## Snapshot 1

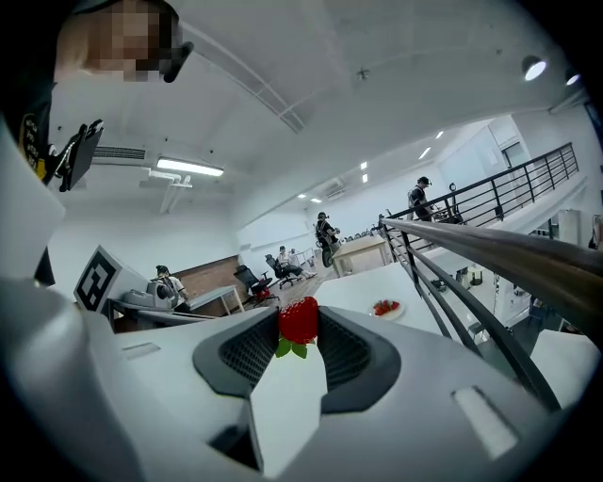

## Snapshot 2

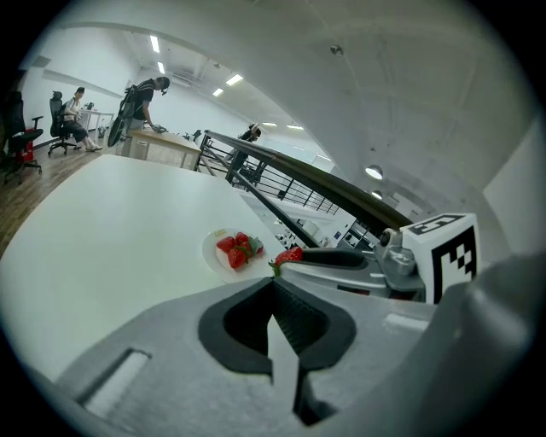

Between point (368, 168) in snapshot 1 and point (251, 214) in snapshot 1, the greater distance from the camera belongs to point (368, 168) in snapshot 1.
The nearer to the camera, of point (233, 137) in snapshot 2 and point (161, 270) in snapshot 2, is point (161, 270) in snapshot 2.
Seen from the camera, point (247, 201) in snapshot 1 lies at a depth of 367 cm.
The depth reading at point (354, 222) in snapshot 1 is 679 cm.
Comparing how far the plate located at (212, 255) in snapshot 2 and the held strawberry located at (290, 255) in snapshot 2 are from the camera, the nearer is the held strawberry.
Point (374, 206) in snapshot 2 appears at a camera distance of 30 cm.
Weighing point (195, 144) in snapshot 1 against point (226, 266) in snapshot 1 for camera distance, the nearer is point (195, 144) in snapshot 1.
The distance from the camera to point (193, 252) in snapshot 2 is 21 cm.
